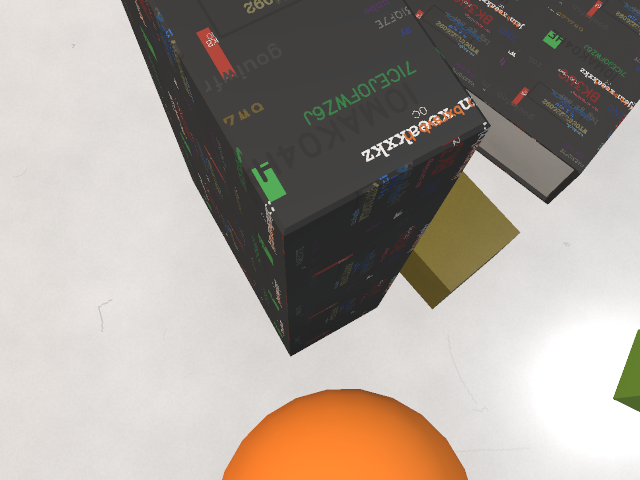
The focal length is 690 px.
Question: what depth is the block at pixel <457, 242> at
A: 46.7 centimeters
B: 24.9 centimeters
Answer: B

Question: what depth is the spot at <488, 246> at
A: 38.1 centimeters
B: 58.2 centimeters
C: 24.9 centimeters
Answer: C

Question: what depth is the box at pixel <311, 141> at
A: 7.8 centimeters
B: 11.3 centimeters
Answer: B

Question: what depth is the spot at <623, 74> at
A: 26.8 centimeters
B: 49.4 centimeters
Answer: A

